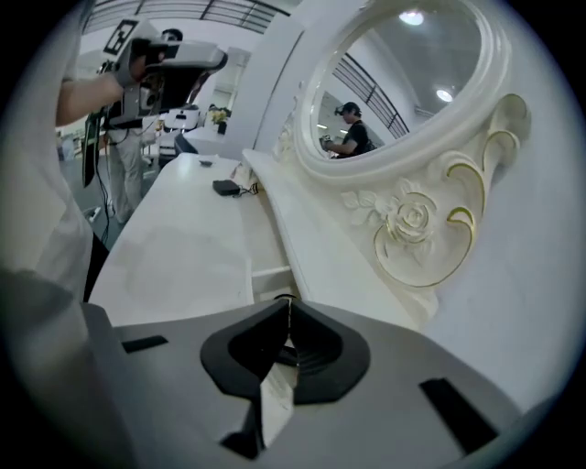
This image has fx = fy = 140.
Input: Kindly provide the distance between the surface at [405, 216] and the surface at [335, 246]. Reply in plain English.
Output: As the crow flies, the surface at [405, 216] to the surface at [335, 246] is 11.0 cm.
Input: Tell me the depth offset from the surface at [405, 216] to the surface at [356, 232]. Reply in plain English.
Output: The surface at [356, 232] is more remote from the camera than the surface at [405, 216] by 8.2 cm.
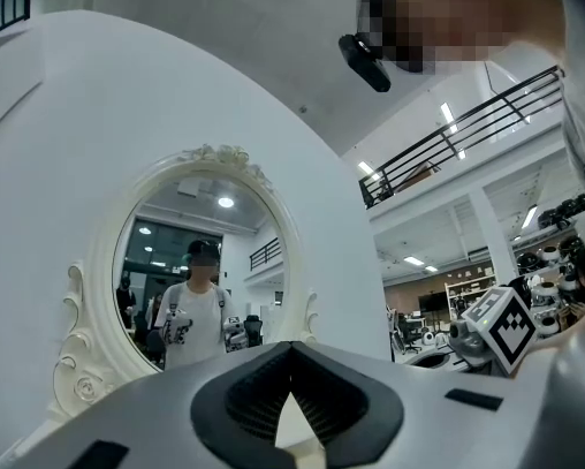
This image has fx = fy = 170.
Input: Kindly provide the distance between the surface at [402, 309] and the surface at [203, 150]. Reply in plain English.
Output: As the crow flies, the surface at [402, 309] to the surface at [203, 150] is 738.4 cm.
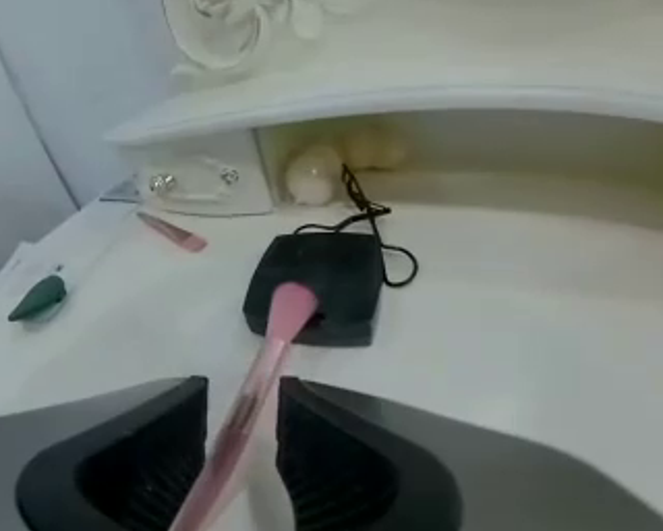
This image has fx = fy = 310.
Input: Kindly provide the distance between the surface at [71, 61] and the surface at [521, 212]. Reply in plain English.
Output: As the crow flies, the surface at [71, 61] to the surface at [521, 212] is 70.6 cm.
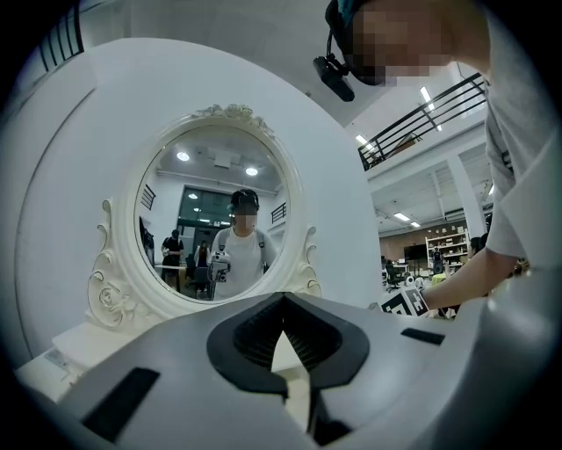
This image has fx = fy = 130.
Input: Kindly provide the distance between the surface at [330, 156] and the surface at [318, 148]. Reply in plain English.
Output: As the crow flies, the surface at [330, 156] to the surface at [318, 148] is 8.9 cm.
